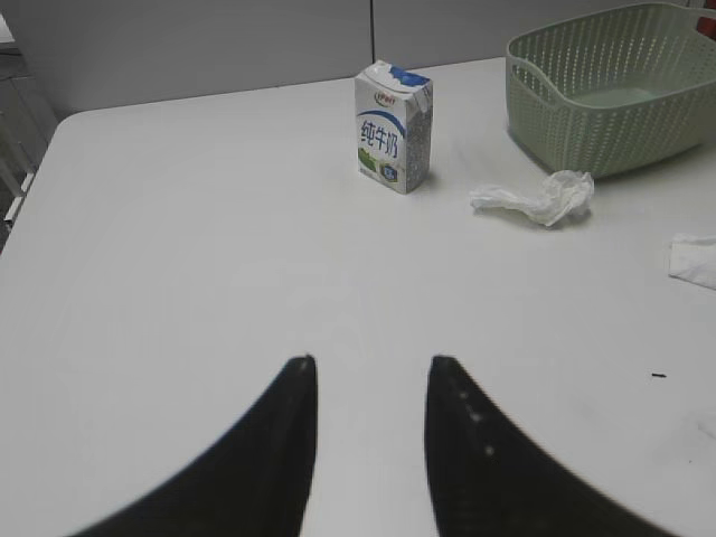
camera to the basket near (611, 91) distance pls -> 23.6 inches
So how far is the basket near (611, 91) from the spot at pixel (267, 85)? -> 15.4 inches
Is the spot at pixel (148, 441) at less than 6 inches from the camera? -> no
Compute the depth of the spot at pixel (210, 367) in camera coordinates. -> 15.6 inches
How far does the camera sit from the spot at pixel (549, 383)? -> 15.1 inches
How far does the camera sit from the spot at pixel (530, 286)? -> 17.5 inches
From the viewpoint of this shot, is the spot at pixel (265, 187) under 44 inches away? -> yes
